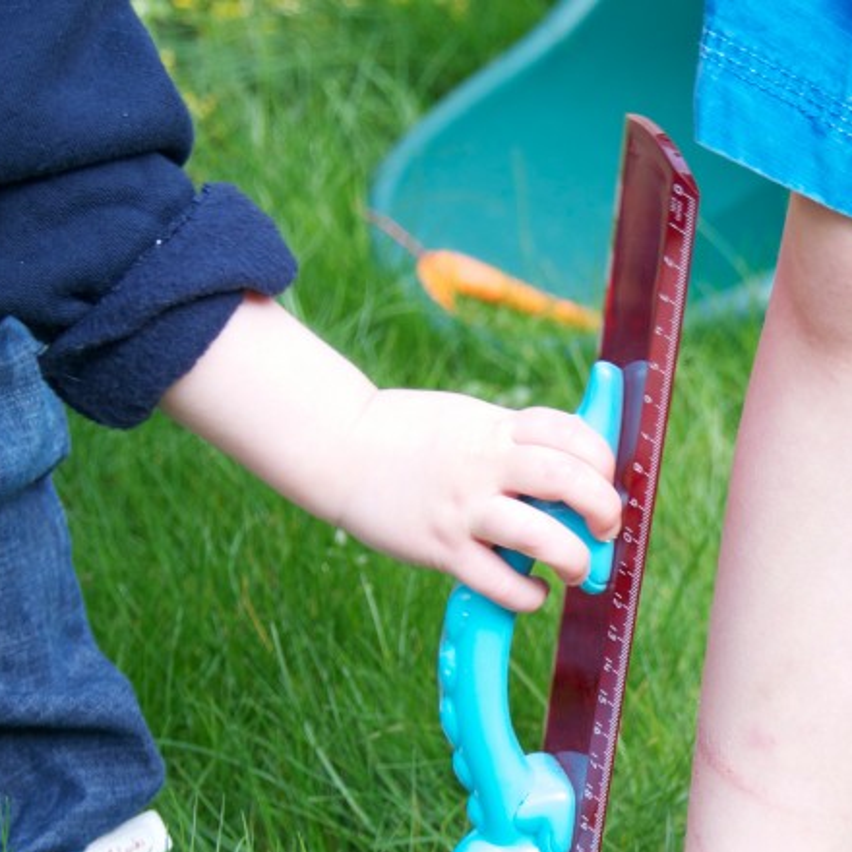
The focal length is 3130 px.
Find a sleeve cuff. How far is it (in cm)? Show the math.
Pixel: (169, 308)
Edge pixels: (68, 403), (264, 215)
Apparent size = √((264 − 68)² + (403 − 215)²) = 272 px
Actual size ≈ 7.7 cm
Depth = focal length × actual size / apparent size = 3130 × 7.7 / 272 = 88.6 cm
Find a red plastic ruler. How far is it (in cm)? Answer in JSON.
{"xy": [612, 607], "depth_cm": 99.4}
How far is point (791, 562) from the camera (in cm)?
95.9
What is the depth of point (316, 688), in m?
1.21
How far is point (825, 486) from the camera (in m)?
0.95
